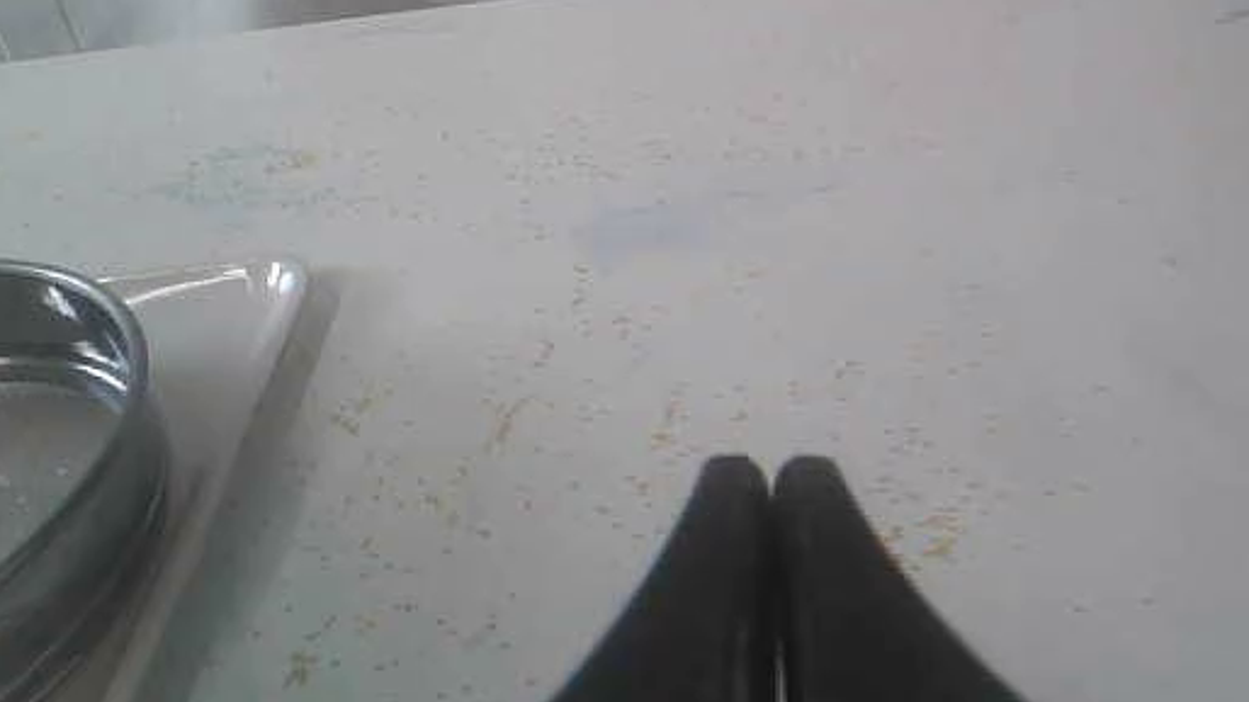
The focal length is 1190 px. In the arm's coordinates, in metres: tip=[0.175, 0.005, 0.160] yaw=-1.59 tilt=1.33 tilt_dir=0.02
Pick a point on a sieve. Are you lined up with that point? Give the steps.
Sieve: at (57, 426)
Where the gripper would land if lowered vertically: below the picture
Error right in the picture ≈ -0.247 m
Error up in the picture ≈ 0.216 m
Picture right, in the arm's axes = (cos(yaw), sin(yaw)) = (cos(-1.59), sin(-1.59)) = (-0.019, -1.000)
Picture up, in the arm's axes = (-sin(yaw), cos(yaw)) = (1.000, -0.019)
Move = error right × picture right + error up × picture up = -0.247 × (-0.019, -1.000) + 0.216 × (1.000, -0.019) = (0.221, 0.243) m
New position = tip + move = (0.175, 0.005) + (0.221, 0.243) = (0.396, 0.248) m
Distance to move = √(0.221² + 0.243²) = 0.328 m
Lined up (within 0.02 m)? 0.328 ≥ 0.02, so no
